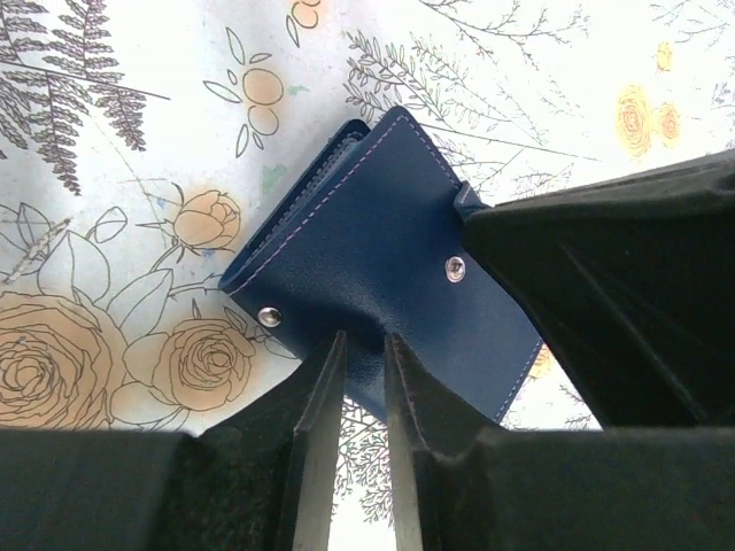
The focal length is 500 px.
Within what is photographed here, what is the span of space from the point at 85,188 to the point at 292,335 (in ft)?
0.213

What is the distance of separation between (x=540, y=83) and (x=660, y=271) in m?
0.154

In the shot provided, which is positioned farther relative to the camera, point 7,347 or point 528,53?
point 528,53

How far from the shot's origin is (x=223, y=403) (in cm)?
14.1

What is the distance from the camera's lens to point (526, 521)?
30 mm

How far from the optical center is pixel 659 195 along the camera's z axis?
0.089 meters

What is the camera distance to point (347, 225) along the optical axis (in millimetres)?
144

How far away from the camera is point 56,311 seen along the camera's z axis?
118 mm

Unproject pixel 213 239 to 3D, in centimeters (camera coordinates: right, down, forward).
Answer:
(-4.3, -1.0, 13.9)

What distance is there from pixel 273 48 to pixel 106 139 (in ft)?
0.186

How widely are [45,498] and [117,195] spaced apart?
4.33 inches

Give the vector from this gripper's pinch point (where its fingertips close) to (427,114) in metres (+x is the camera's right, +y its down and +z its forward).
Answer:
(0.023, -0.080, 0.035)

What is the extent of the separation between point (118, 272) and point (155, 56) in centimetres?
5.8

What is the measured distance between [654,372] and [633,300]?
0.016 metres

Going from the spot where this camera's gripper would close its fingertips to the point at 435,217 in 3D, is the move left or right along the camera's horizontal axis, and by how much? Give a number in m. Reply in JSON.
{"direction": "right", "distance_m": 0.023}

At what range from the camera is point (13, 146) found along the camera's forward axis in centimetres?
11.4

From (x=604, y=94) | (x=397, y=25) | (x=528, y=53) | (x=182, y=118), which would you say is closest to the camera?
(x=182, y=118)

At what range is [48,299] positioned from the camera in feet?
0.385

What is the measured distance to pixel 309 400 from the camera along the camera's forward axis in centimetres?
9.2

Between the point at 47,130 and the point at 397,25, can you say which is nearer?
the point at 47,130

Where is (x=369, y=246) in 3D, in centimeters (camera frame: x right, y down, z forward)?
(0.1, -0.9, 14.8)

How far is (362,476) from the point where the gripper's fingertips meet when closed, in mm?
50

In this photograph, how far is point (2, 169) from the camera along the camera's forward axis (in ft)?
0.369

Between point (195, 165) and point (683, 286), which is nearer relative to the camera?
point (683, 286)

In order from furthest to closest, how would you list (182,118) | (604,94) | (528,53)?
(604,94) > (528,53) > (182,118)

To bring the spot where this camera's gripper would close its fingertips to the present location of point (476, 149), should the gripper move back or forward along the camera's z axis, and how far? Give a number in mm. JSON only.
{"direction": "forward", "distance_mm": 48}

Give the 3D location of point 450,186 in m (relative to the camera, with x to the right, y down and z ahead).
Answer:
(0.027, -0.029, 0.161)
